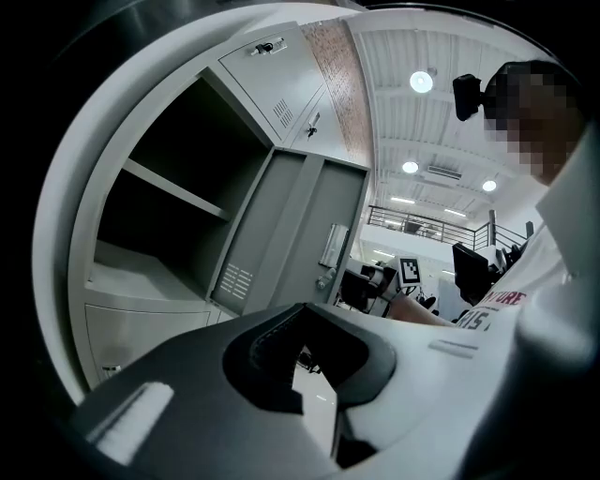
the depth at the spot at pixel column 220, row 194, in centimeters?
Around 34.7 centimeters.
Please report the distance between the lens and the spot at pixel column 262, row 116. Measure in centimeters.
I'd estimate 26.9 centimeters.
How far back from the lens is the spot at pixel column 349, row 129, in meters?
Looks like 1.845 meters.
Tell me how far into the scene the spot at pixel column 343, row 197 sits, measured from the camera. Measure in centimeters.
29.2 centimeters or so.
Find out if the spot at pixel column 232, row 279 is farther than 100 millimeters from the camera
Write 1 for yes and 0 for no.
1
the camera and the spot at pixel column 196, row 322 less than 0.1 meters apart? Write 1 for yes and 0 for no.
0
